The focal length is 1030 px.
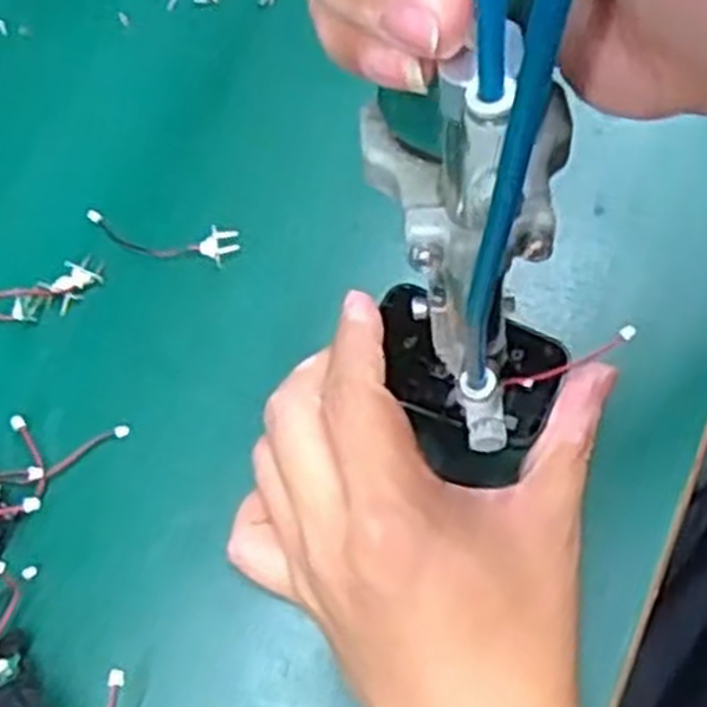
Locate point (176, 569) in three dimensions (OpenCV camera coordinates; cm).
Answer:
(-6.6, 8.0, 38.4)

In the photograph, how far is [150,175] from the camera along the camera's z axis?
423 mm

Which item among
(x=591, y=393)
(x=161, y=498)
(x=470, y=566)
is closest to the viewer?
(x=470, y=566)

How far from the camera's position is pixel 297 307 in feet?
1.349

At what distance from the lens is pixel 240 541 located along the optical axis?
0.362m

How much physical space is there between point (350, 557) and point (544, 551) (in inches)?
2.49

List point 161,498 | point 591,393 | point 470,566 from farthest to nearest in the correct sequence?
point 161,498 > point 591,393 > point 470,566

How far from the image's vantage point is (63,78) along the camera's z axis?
440 mm

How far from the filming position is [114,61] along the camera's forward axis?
0.440m

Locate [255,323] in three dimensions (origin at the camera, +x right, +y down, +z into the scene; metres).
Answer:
(-0.039, -0.012, 0.410)

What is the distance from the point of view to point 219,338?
0.408 meters

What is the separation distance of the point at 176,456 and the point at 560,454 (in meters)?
0.146

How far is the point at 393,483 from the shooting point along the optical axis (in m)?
0.312

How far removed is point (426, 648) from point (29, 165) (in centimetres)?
25.7

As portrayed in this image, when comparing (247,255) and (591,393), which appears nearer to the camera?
(591,393)

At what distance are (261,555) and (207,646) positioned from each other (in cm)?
4.5

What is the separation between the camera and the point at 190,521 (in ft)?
1.277

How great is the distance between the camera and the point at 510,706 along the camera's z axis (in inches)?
12.20

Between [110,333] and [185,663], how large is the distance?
130mm

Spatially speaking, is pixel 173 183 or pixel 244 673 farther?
pixel 173 183

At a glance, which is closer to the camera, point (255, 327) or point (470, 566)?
point (470, 566)

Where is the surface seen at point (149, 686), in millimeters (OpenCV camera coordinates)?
(-74, 120, 370)

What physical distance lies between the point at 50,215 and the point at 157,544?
0.142m
